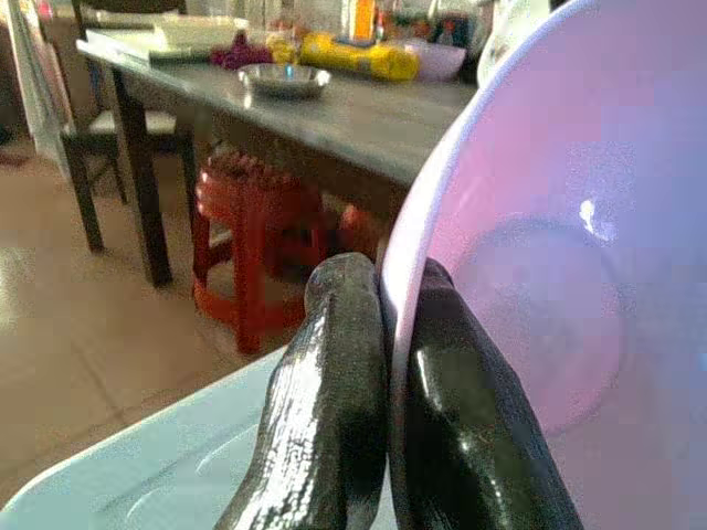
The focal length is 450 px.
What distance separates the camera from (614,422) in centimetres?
14.2

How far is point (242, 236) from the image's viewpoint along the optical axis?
1.072m

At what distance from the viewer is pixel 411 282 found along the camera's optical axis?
0.222ft

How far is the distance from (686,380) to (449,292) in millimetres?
116

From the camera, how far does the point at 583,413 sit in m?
0.143

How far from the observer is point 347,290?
0.242 feet

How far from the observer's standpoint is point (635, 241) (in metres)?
0.142

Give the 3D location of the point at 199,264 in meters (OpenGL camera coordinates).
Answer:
(-0.453, -0.018, -1.300)

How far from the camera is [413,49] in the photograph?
104.2 centimetres

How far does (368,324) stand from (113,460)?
0.149 m

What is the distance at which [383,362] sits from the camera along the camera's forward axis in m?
0.064

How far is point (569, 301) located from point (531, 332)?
1.7 cm

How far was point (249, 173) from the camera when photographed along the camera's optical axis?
1104 millimetres

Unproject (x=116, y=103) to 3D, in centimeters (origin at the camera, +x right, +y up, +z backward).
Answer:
(-61.1, 39.7, -113.9)

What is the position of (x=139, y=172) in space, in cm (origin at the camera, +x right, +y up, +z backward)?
(-60.5, 24.0, -125.2)

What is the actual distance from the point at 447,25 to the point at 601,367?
3.655 ft

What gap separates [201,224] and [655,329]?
1209 mm

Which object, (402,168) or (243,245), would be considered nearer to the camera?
(402,168)

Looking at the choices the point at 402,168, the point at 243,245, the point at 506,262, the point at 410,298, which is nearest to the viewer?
the point at 410,298

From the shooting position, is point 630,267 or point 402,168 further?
point 402,168

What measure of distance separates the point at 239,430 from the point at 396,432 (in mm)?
138

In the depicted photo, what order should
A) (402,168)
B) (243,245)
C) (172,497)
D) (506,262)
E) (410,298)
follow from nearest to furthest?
(410,298) < (506,262) < (172,497) < (402,168) < (243,245)

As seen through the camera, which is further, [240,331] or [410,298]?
[240,331]
